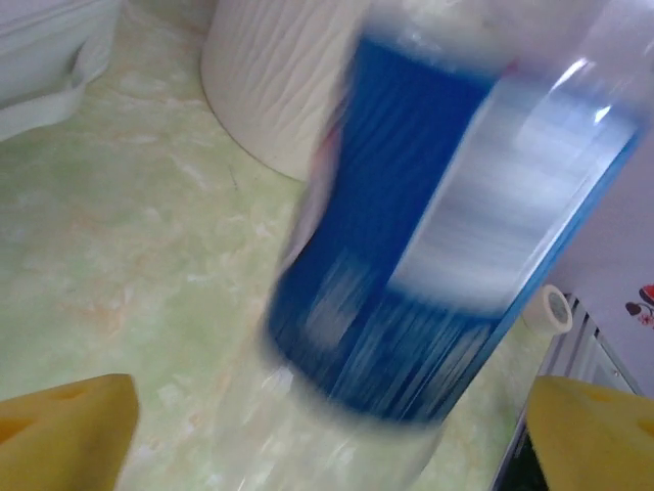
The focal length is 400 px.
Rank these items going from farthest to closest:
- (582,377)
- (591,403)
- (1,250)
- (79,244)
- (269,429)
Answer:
(582,377), (269,429), (79,244), (1,250), (591,403)

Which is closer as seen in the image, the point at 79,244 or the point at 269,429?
the point at 79,244

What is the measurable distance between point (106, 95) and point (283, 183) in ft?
0.566

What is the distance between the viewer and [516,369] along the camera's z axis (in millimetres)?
503

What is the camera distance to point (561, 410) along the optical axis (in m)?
0.081

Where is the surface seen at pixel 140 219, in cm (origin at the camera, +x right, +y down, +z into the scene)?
(-14.7, -2.0, 31.4)

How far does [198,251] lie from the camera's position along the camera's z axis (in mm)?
331

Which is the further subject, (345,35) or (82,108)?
(82,108)

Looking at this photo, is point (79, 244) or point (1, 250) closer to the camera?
point (1, 250)

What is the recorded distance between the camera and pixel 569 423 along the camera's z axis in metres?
0.078

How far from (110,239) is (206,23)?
28.0cm

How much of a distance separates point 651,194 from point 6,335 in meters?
0.715

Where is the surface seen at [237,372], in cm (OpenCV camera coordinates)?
(-6.9, 9.9, 31.0)

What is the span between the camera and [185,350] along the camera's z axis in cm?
29.6

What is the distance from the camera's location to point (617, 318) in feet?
2.091

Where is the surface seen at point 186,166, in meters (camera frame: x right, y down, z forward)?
(-0.125, -0.070, 0.355)

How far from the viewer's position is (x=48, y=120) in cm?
27.2

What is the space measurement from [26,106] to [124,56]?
0.470 feet

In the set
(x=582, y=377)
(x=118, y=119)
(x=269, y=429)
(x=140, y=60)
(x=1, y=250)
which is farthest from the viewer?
(x=582, y=377)

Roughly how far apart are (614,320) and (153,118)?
72.1 centimetres

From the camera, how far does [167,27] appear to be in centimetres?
40.3

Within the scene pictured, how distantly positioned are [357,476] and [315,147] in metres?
0.289

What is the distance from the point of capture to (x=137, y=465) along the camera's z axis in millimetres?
253
